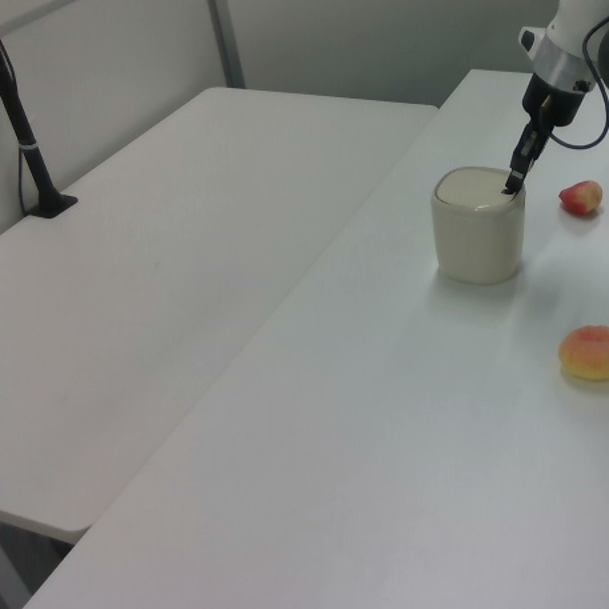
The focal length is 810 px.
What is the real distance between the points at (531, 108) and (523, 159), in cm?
6.7
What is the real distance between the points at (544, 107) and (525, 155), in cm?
6.6
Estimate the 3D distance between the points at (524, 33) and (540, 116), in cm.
11.6
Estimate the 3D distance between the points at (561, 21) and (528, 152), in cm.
17.1
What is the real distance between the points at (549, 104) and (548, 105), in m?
0.002
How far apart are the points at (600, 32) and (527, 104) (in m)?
0.139
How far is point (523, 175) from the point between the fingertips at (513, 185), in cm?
2.9
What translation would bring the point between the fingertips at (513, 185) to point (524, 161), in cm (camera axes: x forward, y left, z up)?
-8.4, -0.5, 2.2
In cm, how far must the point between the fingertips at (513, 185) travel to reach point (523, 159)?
9.6
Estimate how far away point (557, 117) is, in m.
1.069
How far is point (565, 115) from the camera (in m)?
1.069
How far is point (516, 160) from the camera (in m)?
1.108
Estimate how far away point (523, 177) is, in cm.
116.5
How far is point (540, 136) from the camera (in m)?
1.085
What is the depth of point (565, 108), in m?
1.061
